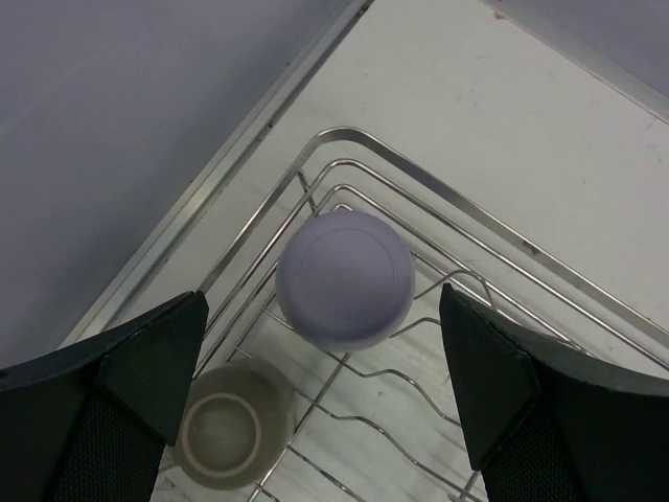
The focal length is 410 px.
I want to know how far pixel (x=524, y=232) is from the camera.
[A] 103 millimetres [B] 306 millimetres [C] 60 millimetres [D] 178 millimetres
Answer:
B
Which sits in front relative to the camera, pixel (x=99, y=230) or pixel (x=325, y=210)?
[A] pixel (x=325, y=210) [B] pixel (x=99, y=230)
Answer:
B
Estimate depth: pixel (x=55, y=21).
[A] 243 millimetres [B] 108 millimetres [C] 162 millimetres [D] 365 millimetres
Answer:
C
